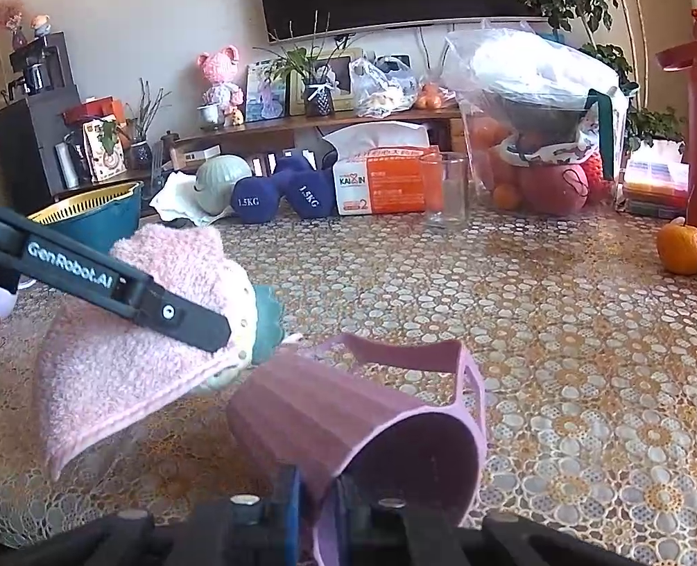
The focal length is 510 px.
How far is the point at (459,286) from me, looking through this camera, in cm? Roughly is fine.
~43 centimetres
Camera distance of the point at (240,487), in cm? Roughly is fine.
~24 centimetres
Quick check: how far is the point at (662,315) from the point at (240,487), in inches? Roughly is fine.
~13 inches
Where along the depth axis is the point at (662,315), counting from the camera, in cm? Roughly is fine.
~35 centimetres
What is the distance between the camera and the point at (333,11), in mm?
~1892 millimetres
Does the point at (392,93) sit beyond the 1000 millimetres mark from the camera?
yep
